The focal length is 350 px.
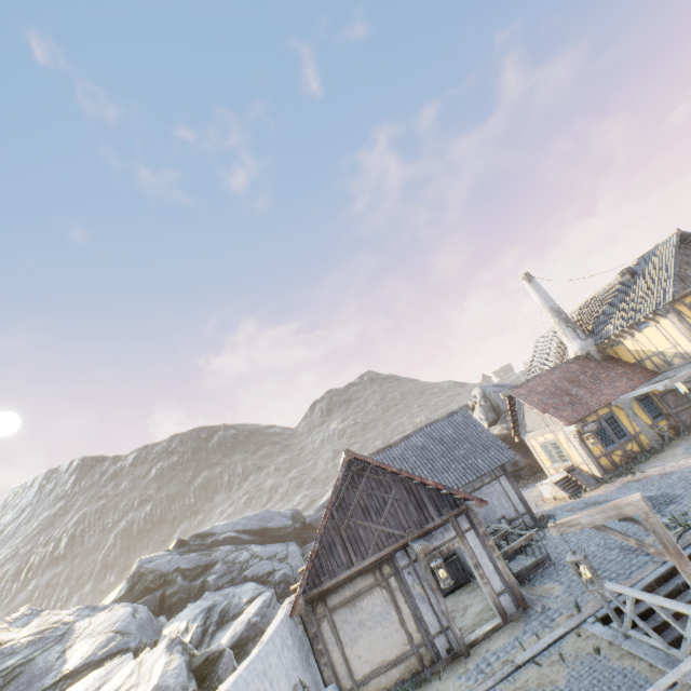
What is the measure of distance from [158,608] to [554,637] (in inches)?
927

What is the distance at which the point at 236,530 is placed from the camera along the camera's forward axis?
27438 mm

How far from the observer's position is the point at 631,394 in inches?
681

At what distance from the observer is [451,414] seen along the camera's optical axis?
18.9 m

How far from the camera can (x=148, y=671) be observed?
393 inches

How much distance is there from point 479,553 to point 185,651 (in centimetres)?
991

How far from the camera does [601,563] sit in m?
10.2

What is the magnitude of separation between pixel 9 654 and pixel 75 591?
7351cm

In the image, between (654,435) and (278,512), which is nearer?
(654,435)

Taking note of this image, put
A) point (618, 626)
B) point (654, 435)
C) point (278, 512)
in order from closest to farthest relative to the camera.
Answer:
point (618, 626) → point (654, 435) → point (278, 512)

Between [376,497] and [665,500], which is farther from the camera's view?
[665,500]

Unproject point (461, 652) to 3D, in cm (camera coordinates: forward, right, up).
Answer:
(923, 310, -821)

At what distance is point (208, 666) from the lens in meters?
10.7

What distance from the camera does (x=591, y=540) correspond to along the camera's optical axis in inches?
464

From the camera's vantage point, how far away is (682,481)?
1266 centimetres

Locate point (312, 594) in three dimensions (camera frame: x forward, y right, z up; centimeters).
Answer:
(948, -90, -683)

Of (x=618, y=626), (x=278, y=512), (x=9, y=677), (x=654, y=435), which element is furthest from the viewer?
(x=278, y=512)

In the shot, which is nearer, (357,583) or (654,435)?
(357,583)

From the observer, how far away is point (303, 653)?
30.0 ft

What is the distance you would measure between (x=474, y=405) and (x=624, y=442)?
12.1m

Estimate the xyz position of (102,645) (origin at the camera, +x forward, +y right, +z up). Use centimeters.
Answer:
(1488, -1048, -1290)

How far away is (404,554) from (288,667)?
3971 millimetres

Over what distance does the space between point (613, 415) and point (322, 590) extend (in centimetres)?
1716
